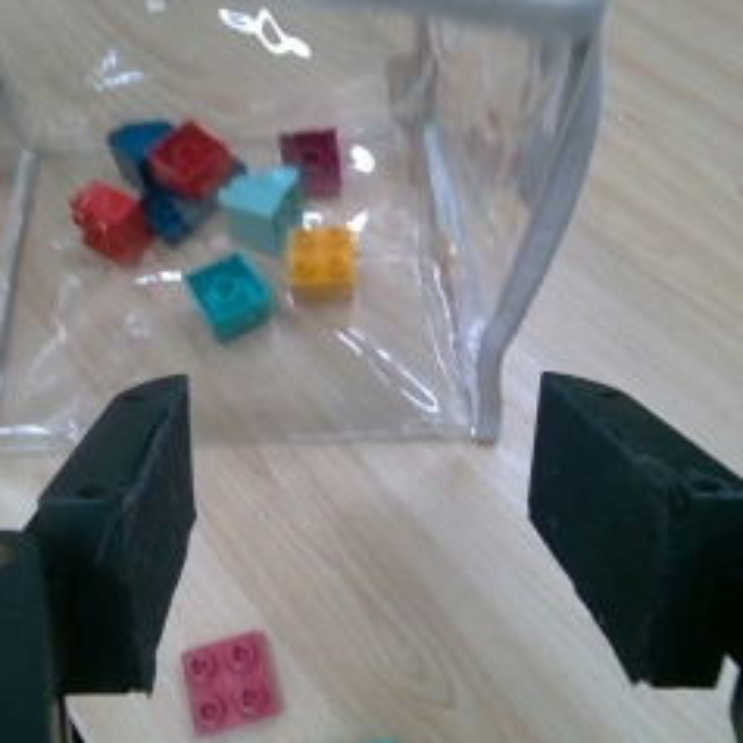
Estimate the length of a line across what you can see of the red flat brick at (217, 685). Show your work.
True size ≈ 3.2 cm
Endpoints: (188, 693), (270, 673)
Apparent size = √((270 - 188)² + (693 - 673)²) = 84 px
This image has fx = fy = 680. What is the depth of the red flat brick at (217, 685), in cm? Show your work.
Distance from the camera = focal length × true size / apparent size = 680 × 3.2 / 84 = 25.9 cm
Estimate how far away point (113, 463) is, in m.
0.079
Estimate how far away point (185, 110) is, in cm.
41.8
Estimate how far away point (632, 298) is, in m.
0.336
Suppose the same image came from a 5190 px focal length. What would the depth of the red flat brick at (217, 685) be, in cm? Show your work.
Distance from the camera = focal length × true size / apparent size = 5190 × 3.2 / 84 = 197.7 cm
